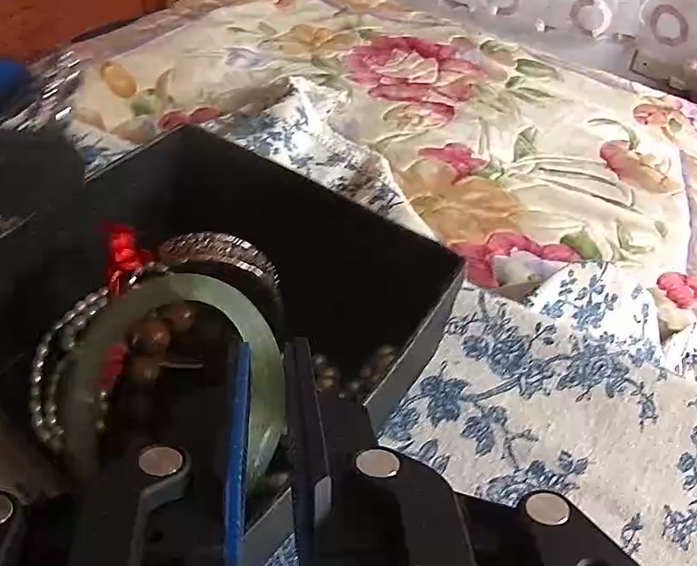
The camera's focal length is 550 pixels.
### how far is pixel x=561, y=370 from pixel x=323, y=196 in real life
around 119 millimeters

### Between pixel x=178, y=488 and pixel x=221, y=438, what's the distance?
around 14 millimeters

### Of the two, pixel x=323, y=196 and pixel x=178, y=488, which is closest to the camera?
pixel x=178, y=488

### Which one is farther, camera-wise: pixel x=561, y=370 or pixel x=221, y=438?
pixel x=561, y=370

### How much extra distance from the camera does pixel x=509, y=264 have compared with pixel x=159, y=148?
around 427 millimeters

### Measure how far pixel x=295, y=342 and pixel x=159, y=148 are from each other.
around 119 millimeters

